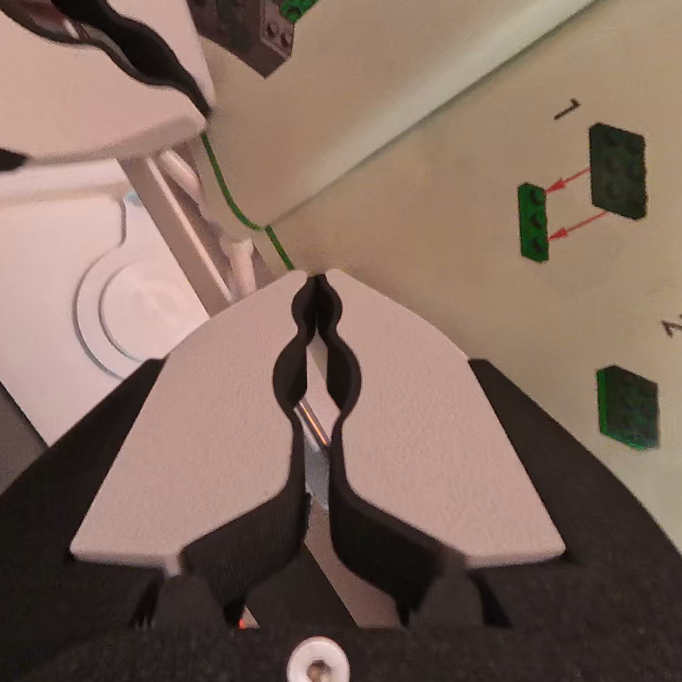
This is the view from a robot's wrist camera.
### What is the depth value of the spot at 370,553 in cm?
approx. 7.4cm

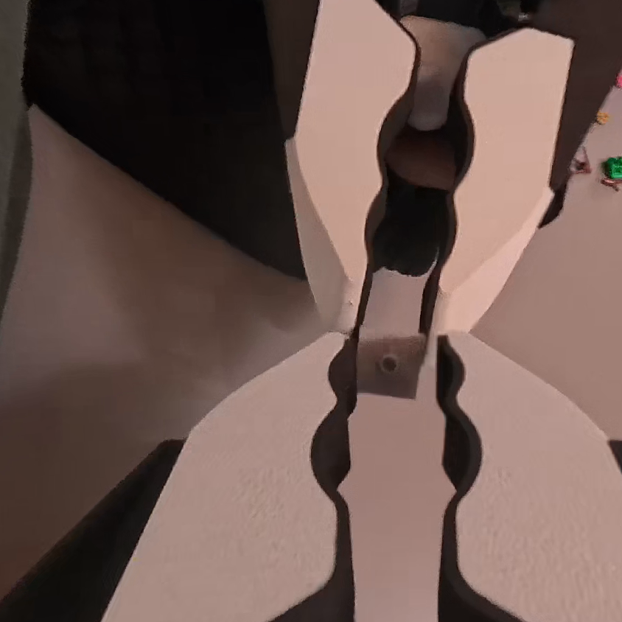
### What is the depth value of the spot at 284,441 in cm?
approx. 9.4cm

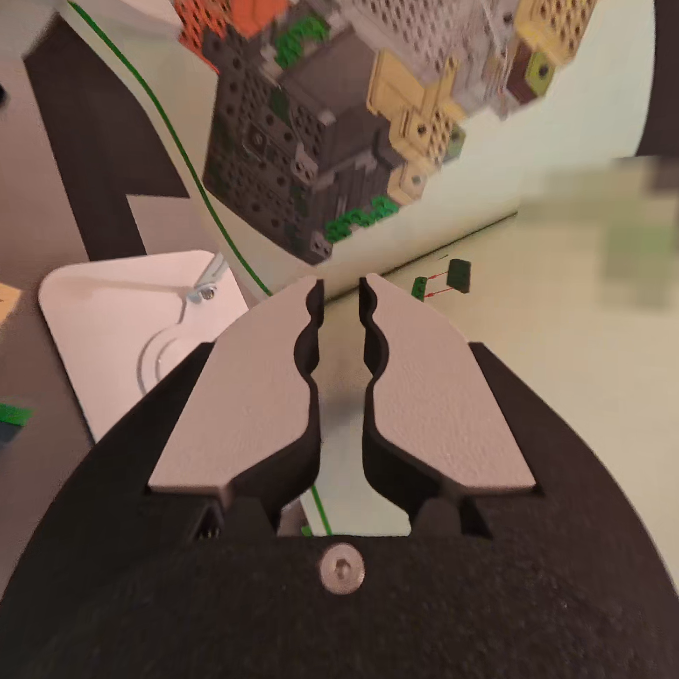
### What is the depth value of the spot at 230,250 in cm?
approx. 18.1cm

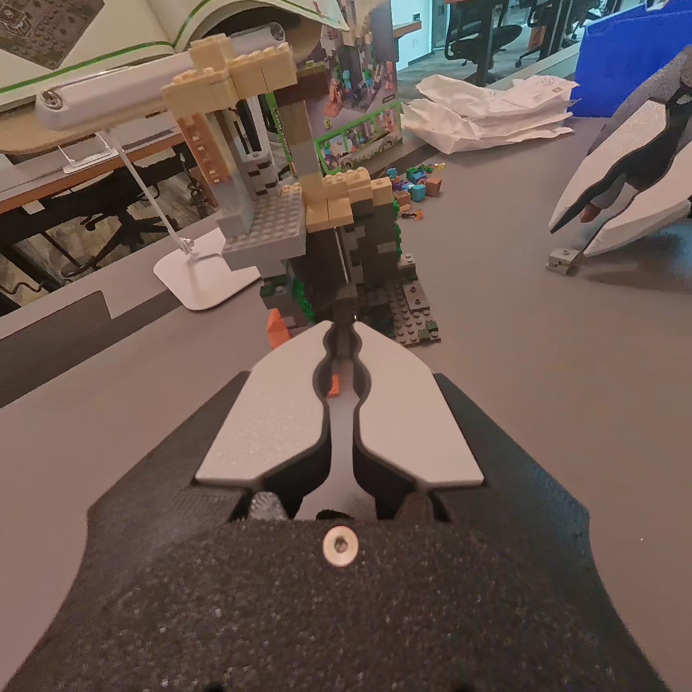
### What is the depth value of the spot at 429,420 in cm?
approx. 7.9cm

